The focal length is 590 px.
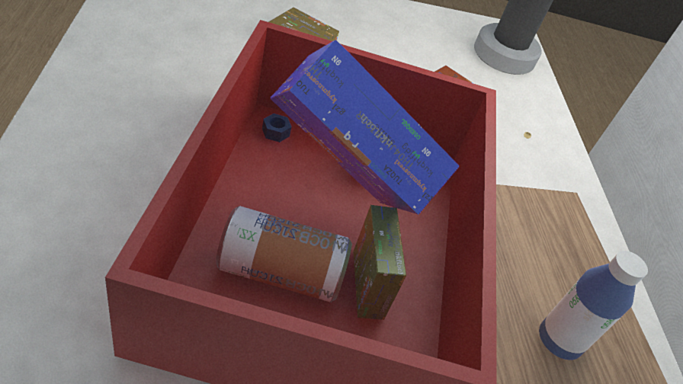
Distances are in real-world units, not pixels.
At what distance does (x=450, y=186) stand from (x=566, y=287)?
185mm

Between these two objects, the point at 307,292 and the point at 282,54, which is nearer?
the point at 307,292

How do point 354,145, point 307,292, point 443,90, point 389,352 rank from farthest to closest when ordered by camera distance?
point 443,90, point 307,292, point 354,145, point 389,352

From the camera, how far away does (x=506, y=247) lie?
0.710 metres

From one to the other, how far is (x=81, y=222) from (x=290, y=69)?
0.307 metres

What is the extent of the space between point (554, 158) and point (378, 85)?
1.413 ft

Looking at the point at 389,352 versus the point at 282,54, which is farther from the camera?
the point at 282,54

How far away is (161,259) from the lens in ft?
1.731

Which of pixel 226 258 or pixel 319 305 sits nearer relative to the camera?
pixel 226 258

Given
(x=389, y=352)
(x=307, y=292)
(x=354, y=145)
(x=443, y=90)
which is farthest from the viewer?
(x=443, y=90)

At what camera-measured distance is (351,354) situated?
44.0cm

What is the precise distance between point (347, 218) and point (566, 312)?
0.831ft

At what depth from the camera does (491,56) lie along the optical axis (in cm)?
98.2

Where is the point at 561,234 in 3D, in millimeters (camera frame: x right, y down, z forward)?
(279, 54, 746)

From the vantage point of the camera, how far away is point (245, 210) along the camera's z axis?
0.574 metres

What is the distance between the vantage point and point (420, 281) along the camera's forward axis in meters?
0.641

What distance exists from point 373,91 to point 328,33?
0.407 metres

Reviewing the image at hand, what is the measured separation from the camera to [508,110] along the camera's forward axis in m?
0.916

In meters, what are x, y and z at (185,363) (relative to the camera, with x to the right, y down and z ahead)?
(-0.132, 0.145, 0.499)

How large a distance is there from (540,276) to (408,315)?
18.4cm

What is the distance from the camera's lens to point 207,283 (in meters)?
0.582

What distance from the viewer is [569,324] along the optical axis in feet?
1.920

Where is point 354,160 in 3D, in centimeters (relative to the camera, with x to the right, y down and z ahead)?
(1.2, -3.0, 55.7)
